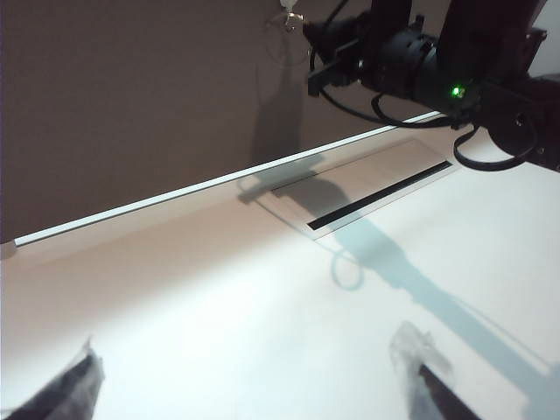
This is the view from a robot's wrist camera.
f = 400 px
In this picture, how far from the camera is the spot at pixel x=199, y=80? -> The distance from the camera to the spot at pixel x=199, y=80 is 16.5 in.
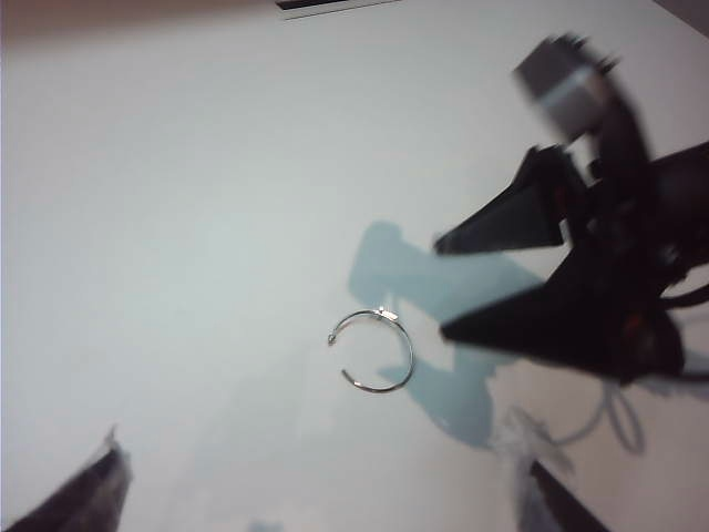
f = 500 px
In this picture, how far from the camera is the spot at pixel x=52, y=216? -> The distance from the camera to the spot at pixel x=52, y=216 is 11.9 in.
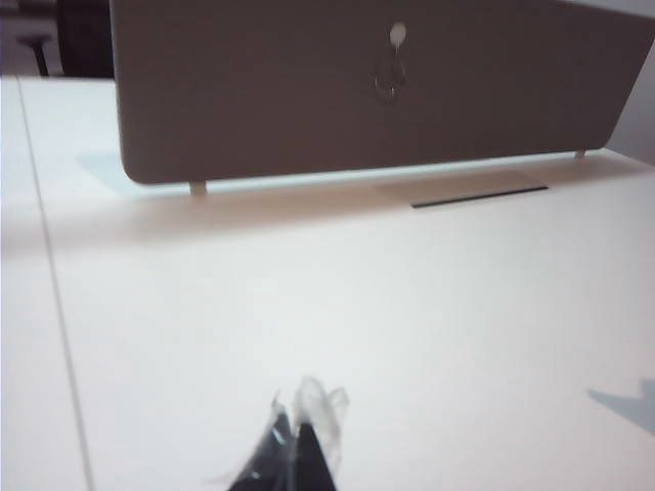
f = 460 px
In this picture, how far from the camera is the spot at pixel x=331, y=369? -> The distance from the camera to the spot at pixel x=331, y=369 is 16.5 in.
